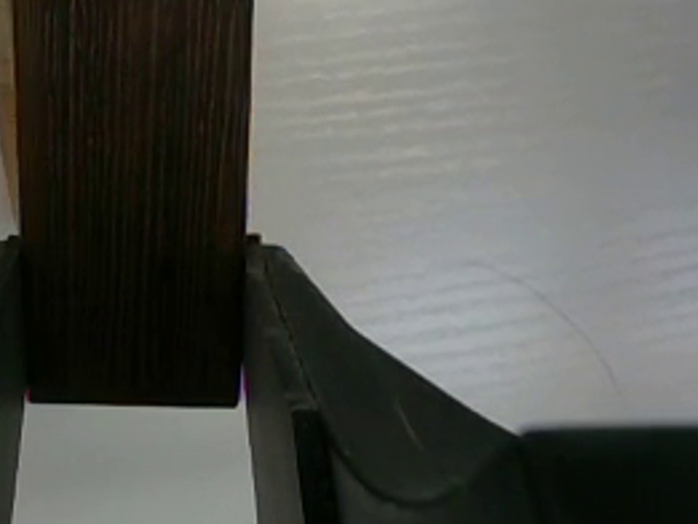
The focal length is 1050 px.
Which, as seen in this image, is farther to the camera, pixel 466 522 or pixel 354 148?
pixel 354 148

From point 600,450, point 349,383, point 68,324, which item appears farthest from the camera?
point 68,324

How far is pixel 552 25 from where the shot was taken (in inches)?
9.71

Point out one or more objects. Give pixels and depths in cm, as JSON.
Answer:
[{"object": "dark block", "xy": [132, 135], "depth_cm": 13.1}]

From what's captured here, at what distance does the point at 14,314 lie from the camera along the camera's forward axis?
0.421 feet

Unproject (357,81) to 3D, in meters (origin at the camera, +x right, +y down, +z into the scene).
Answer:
(0.002, -0.042, 0.245)

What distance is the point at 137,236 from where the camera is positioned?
13.6cm

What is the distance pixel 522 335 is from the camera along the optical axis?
274mm

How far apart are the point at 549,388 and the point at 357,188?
7.3cm

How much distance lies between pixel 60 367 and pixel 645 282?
6.77 inches

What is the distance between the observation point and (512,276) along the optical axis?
268mm

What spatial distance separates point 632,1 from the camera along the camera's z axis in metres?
0.247

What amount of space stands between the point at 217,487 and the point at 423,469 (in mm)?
212

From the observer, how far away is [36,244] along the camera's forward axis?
13.5 centimetres

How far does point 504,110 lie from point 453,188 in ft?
0.072

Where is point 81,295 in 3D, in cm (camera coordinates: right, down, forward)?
(-3.6, 0.5, 13.9)

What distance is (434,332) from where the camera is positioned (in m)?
0.270
